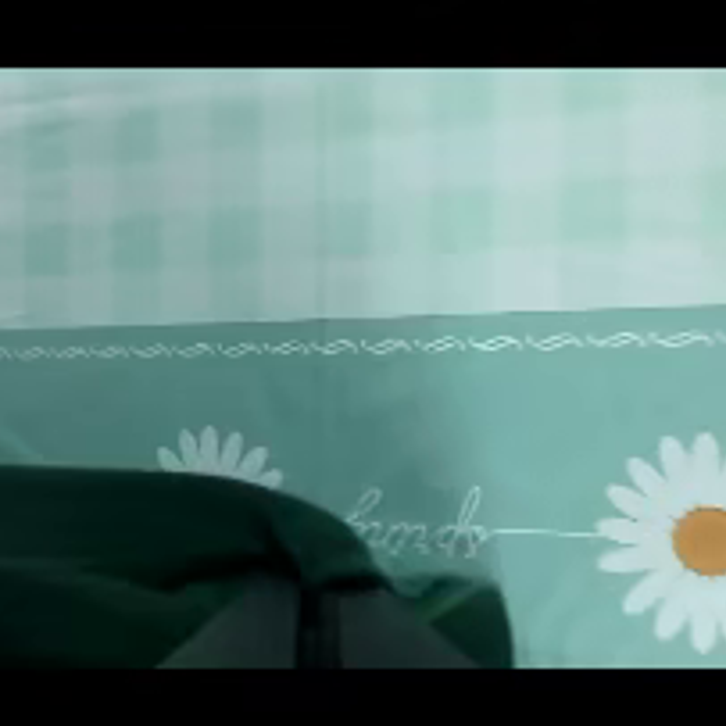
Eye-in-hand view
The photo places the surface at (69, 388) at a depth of 59.8 cm.
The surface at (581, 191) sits 51.5 cm from the camera.
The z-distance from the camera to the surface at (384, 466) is 52.7 cm.
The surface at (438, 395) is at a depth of 52.3 cm.
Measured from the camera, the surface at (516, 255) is 52.0 cm away.
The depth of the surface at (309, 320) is 55.2 cm.
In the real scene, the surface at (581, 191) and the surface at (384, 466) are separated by 20.7 cm, point to point.
